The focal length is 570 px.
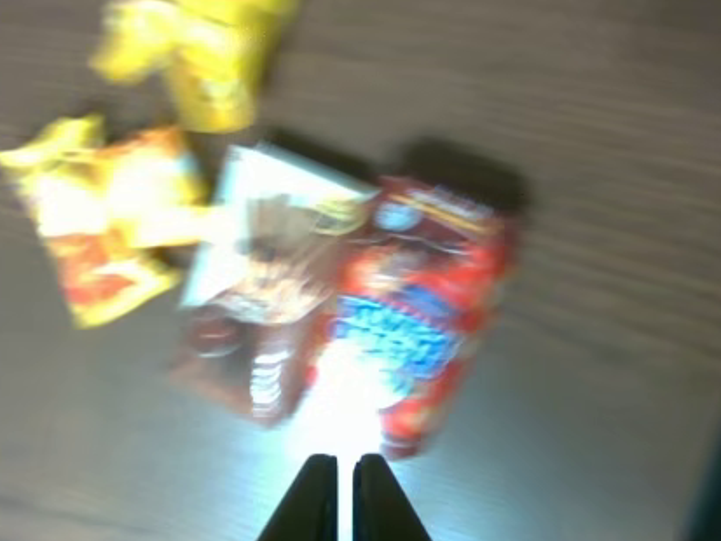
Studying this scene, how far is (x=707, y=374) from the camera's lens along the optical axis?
303mm

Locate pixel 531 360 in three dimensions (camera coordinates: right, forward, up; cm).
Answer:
(9.6, 32.1, -5.1)

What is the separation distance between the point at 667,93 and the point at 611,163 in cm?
4.2

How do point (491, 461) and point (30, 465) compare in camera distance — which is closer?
point (491, 461)

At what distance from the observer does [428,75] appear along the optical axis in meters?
0.313

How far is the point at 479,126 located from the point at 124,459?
0.322 m

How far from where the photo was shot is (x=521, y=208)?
312 millimetres

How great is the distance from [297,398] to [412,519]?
267 millimetres

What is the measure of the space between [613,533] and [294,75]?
1.052 ft

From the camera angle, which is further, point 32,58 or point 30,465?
point 30,465

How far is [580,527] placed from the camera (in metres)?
0.328

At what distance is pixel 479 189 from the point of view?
0.315 m

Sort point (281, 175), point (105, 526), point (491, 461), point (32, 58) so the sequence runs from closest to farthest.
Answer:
point (281, 175) < point (491, 461) < point (32, 58) < point (105, 526)

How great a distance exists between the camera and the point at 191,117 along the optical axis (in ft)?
1.127

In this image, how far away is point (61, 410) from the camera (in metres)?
0.396

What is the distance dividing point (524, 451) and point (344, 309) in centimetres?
13.6

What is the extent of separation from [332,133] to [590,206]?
147mm

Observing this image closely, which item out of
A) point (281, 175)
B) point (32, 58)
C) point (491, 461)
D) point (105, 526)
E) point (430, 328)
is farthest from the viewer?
point (105, 526)

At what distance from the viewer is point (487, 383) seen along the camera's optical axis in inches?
12.93

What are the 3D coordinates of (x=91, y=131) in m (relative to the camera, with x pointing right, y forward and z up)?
(-0.164, 0.340, 0.085)

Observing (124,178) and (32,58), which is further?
(32,58)

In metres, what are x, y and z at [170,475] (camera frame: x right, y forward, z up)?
(-0.132, 0.383, -0.142)

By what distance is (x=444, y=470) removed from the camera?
13.41 inches
